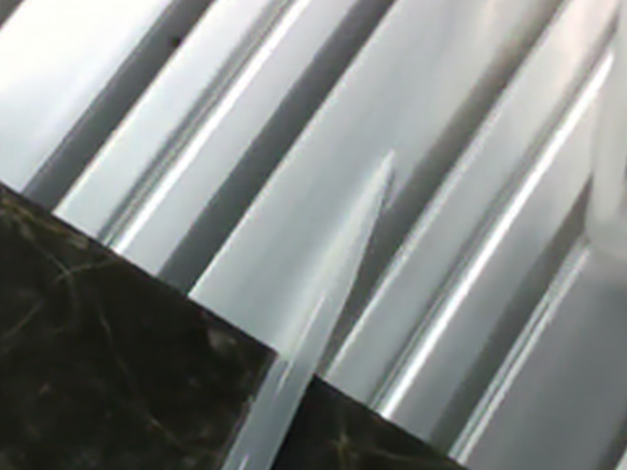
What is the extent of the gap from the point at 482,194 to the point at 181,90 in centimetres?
8.5

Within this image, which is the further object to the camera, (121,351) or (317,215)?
(317,215)

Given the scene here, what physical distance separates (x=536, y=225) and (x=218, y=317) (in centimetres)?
9.2

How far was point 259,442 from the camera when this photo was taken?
0.938ft

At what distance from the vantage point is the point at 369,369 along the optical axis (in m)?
0.30

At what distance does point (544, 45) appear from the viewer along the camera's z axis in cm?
34.3

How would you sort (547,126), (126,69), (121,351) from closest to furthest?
1. (121,351)
2. (126,69)
3. (547,126)

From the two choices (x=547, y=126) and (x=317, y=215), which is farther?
(x=547, y=126)

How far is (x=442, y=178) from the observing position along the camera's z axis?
1.059 ft

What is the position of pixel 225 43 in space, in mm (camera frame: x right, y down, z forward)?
(-23, -51, 317)

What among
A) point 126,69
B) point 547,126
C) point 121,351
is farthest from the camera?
point 547,126

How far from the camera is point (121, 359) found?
0.926 ft

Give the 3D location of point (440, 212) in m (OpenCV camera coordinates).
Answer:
(0.033, -0.006, 0.320)

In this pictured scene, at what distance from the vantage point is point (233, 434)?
0.933ft

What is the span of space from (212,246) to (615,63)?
128 mm

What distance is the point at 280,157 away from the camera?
0.31 m

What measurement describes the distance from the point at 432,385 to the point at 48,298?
3.93 inches

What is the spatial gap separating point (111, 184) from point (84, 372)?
0.162ft

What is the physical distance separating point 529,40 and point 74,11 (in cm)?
12.7

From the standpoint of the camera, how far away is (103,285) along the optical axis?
0.939 ft

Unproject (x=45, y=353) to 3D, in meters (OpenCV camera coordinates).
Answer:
(-0.064, 0.028, 0.277)

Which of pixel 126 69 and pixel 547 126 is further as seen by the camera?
pixel 547 126

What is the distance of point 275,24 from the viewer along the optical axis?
0.32 metres
